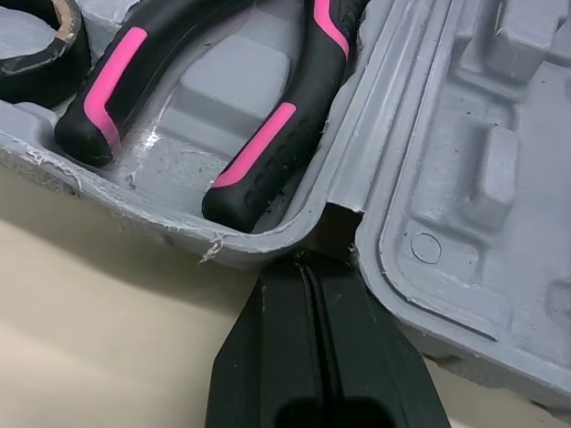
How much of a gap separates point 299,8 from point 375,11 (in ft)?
0.068

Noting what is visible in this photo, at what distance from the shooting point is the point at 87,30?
10.1cm

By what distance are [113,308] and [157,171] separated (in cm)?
3.1

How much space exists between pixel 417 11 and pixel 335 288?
0.081 meters

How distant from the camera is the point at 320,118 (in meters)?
0.098

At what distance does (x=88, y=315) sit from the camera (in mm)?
89

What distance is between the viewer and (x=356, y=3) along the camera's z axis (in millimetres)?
116

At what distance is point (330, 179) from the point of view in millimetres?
85

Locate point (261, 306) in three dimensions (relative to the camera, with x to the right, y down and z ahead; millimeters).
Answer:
(-4, 15, 69)

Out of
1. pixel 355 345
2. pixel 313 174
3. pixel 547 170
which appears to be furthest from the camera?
pixel 547 170

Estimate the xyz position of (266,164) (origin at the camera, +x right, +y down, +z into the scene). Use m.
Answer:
(-0.004, -0.010, 0.088)

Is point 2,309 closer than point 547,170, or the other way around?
point 2,309

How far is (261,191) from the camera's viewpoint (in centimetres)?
8.6

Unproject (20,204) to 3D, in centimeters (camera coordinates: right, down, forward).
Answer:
(-5.9, -0.2, 9.4)

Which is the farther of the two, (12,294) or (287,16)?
(287,16)

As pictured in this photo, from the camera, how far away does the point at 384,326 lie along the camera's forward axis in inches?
2.66

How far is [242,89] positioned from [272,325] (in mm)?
61

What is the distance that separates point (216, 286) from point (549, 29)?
0.374 feet

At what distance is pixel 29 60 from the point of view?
0.087 meters

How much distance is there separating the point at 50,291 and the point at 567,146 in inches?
5.37

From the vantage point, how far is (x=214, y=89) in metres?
0.103

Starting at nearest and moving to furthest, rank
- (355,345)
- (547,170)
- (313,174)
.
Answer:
(355,345)
(313,174)
(547,170)

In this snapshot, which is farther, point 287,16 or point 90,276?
point 287,16
